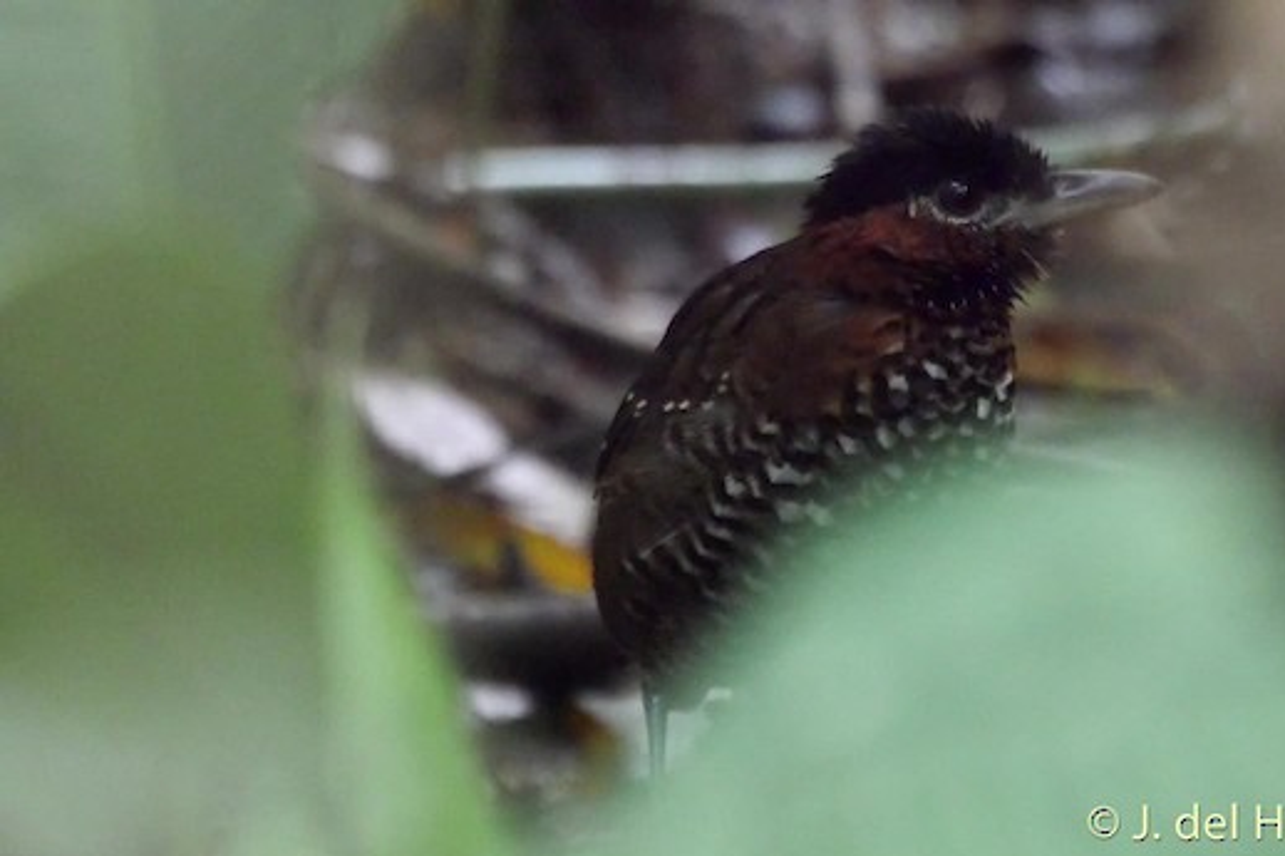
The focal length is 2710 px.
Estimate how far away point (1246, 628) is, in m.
0.359
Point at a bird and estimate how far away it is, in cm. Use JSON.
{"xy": [824, 380], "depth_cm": 55.6}
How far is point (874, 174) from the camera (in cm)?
56.2
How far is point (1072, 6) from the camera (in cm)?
55.4
